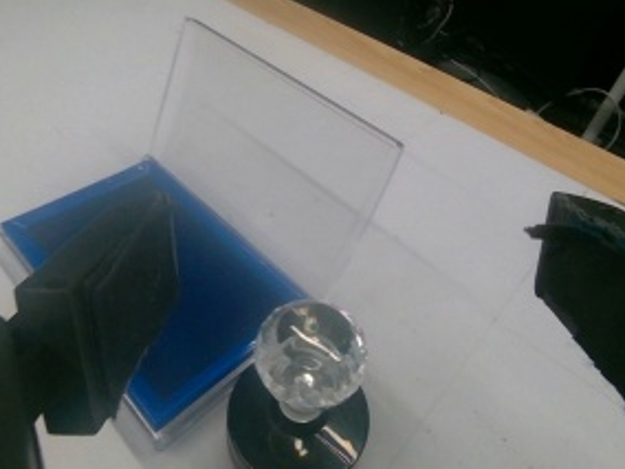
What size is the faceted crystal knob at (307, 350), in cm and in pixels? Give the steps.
Actual size: about 3.2 cm
Endpoints: (282, 307), (338, 401)
Apparent size = sqrt((338 - 282)^2 + (401 - 307)^2) = 109 px
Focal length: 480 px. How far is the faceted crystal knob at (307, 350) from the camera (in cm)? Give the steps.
Distance from the camera = focal length * actual size / apparent size = 480 * 3.2 / 109 = 14.1 cm
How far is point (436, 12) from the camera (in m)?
1.810
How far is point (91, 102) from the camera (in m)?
0.336
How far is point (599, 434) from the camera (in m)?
0.207
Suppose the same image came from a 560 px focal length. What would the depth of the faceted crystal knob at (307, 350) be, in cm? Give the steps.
Distance from the camera = focal length * actual size / apparent size = 560 * 3.2 / 109 = 16.4 cm
